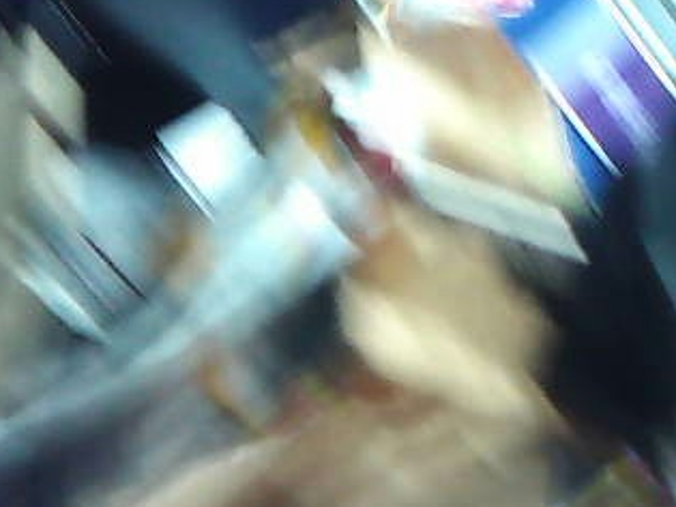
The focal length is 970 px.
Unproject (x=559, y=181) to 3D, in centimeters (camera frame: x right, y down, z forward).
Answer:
(5.5, -1.8, 23.9)

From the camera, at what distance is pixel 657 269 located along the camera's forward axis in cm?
19.5

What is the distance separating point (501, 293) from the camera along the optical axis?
0.235 meters

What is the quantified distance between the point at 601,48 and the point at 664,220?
73.6 centimetres

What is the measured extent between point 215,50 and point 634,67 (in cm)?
38.8

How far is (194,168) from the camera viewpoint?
2.607 ft

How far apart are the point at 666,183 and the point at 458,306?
2.29 inches

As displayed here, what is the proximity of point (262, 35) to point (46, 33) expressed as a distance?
0.195 metres

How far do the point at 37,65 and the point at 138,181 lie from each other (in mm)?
236

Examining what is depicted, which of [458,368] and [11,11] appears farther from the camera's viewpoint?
[11,11]

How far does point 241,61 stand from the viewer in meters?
0.808

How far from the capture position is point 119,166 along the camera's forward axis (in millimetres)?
838

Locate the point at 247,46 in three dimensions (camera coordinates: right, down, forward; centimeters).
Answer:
(-7.2, -16.7, 79.3)

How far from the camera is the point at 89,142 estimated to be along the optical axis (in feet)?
2.577

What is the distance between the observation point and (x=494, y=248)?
0.237 metres

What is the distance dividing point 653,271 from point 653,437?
0.034 metres

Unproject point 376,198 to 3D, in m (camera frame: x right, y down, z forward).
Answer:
(0.010, -0.014, 0.249)

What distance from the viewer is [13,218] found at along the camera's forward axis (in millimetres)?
546

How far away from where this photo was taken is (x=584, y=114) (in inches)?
35.54
